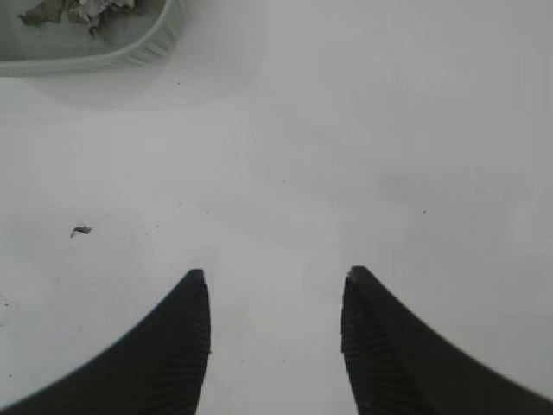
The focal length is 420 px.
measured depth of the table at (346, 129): 29cm
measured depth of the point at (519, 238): 31cm
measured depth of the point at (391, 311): 9cm
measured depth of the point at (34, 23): 27cm
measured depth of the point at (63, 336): 29cm
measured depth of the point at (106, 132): 28cm
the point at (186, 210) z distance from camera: 29cm
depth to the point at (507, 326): 31cm
